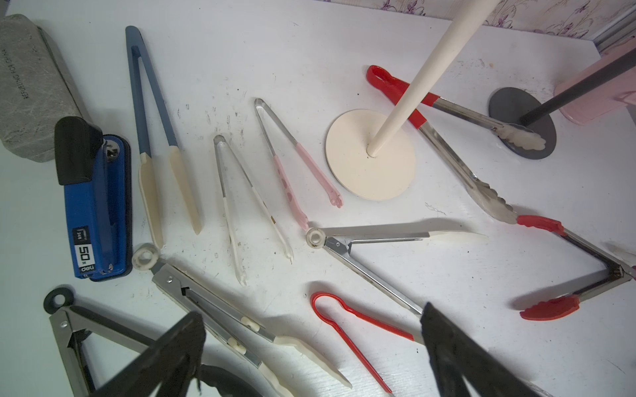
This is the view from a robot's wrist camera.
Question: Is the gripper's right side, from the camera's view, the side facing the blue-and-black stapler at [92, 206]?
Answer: No.

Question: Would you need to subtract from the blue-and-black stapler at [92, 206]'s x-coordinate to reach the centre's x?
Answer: No.

